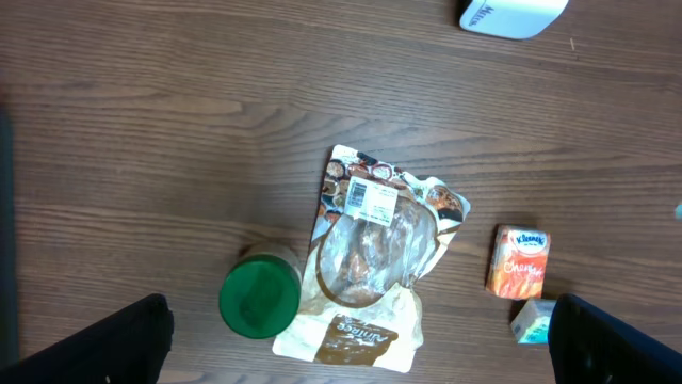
depth of point (661, 147)
Report lengths in mm. Return JSON.
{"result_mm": 407}
Now find how far point (632, 113) is from point (522, 114). Report lengths in mm. Return JSON.
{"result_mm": 138}
For this image, determine the depth of point (289, 358). Report lengths in mm. Return JSON.
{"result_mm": 371}
Give the depth of point (249, 32) relative to the camera. Report lengths in mm. Return JSON.
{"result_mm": 354}
